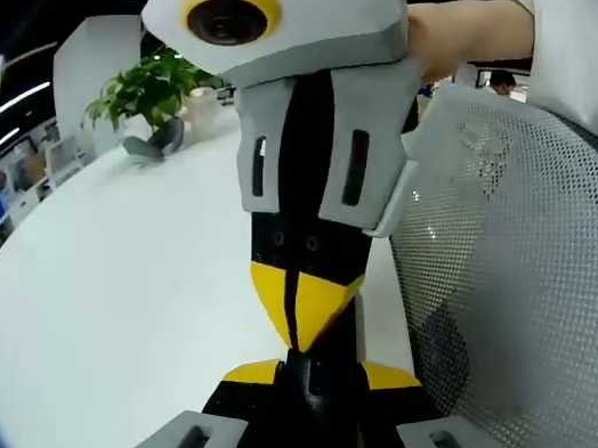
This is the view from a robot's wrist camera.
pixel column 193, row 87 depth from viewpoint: 51.2 cm.
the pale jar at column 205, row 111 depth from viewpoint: 54.0 cm.
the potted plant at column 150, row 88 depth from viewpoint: 44.5 cm.
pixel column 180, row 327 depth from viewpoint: 14.7 cm.
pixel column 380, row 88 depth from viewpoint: 7.2 cm.
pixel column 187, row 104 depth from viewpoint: 51.3 cm.
